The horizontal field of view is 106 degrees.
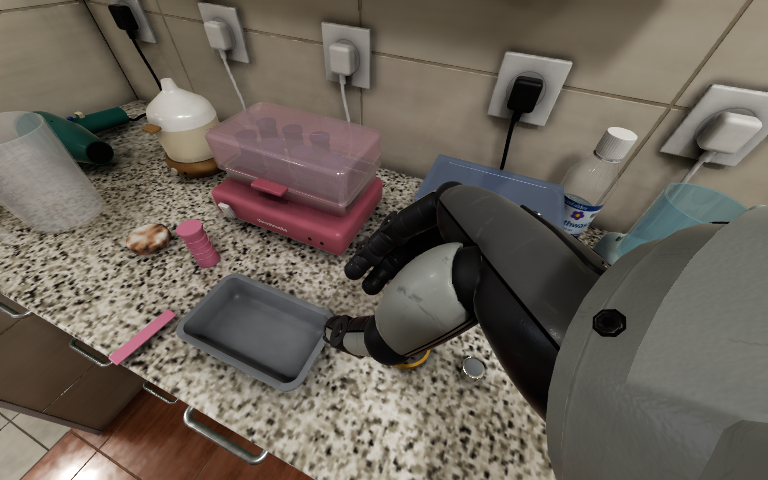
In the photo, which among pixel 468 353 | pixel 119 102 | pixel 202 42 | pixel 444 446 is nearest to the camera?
pixel 444 446

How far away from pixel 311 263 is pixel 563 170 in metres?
0.417

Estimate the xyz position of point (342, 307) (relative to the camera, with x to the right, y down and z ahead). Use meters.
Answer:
(-0.054, 0.087, 0.380)

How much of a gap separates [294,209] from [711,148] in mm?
527

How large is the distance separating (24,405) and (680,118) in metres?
1.468

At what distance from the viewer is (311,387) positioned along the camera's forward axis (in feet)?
1.028

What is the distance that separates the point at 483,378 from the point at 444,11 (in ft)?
1.520

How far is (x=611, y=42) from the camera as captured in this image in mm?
347

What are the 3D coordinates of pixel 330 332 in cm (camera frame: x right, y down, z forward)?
(-2.4, 4.1, 13.2)

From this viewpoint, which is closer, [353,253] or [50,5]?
[353,253]

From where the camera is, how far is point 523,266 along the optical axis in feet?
0.208

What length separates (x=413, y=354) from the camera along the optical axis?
0.092m

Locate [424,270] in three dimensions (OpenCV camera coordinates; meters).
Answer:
(0.011, 0.008, 0.081)

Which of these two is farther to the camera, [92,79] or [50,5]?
[92,79]

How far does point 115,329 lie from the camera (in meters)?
0.347

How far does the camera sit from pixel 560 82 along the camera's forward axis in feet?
1.260

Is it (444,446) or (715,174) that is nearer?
(444,446)

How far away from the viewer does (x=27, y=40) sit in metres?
0.569

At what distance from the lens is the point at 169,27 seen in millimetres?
581

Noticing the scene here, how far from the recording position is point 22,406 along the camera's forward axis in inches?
29.56

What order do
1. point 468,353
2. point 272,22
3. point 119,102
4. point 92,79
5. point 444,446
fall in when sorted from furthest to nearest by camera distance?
point 119,102, point 92,79, point 272,22, point 468,353, point 444,446

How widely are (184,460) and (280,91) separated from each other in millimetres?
1142

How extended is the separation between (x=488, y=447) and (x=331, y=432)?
0.153 m
